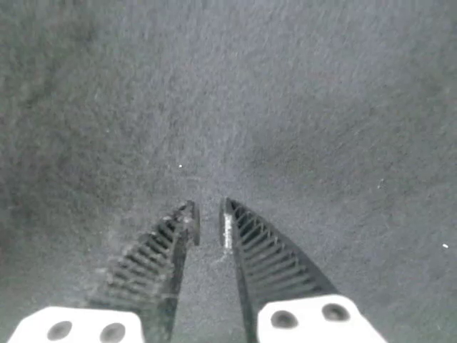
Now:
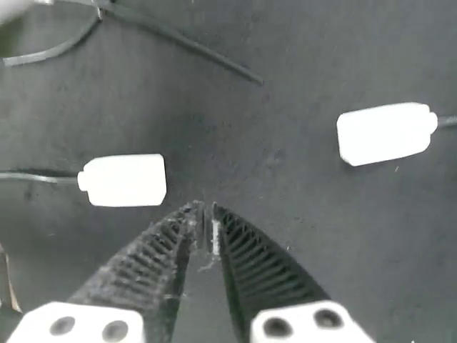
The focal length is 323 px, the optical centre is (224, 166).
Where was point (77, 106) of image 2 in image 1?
out of view
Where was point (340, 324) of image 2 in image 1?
on the gripper
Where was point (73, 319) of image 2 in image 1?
on the gripper
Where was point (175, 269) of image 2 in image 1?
on the gripper
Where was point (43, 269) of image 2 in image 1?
out of view
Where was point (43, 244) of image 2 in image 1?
out of view
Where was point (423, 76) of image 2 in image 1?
out of view
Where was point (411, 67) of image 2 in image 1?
out of view
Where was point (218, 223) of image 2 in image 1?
moved
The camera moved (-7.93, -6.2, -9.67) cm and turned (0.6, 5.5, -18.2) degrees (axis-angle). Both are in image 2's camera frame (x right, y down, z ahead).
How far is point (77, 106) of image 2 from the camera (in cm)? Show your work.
In image 1: out of view, so can't triangulate
Estimated depth: about 21.3 cm
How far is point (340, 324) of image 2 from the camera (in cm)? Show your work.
In image 1: it moves with the camera, so can't triangulate
Estimated depth: about 7.7 cm
